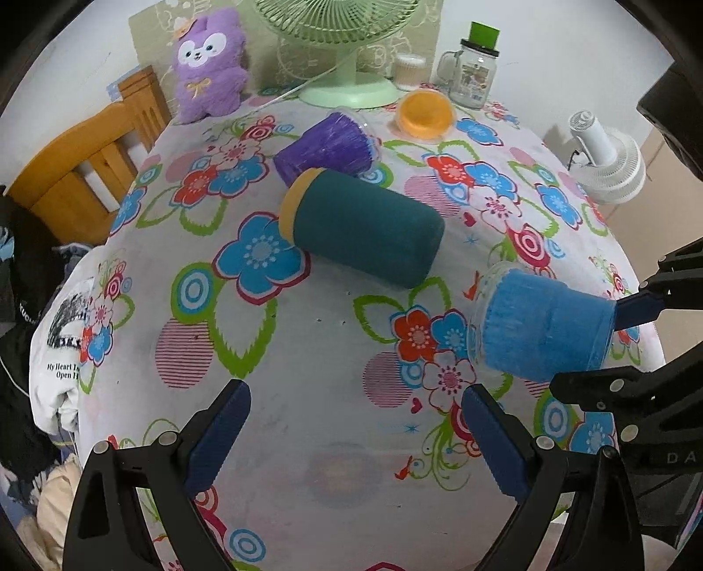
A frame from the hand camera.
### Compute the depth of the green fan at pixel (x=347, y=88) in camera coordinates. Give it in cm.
approximately 33.7 centimetres

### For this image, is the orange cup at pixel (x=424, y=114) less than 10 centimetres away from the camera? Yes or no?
no

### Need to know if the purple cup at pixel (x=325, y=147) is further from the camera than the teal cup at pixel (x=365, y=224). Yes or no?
yes

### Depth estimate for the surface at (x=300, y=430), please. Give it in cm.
approximately 16.0 centimetres

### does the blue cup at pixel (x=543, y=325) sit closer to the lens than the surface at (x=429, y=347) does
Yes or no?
yes

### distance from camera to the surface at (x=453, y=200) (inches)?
approximately 9.8 inches

